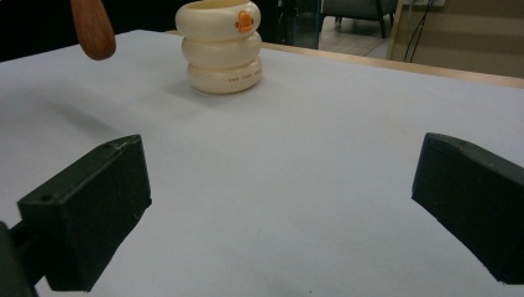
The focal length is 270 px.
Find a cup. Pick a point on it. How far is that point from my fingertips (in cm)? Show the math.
Where the fingertips would meet: at (282, 164), depth ≈ 11.2 cm
Cup: at (221, 47), depth ≈ 31.0 cm
Ahead = object depth - fingertip depth = 31.0 - 11.2 = 19.8 cm
Right of the fingertips ≈ -5.5 cm
Down from the fingertips ≈ -12.3 cm
Distance = √(ahead² + right² + down²) = √(19.8² + (-5.5)² + (-12.3)²) = 23.9 cm
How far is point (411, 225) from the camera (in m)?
0.173
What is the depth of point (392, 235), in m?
0.168
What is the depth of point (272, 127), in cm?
27.8
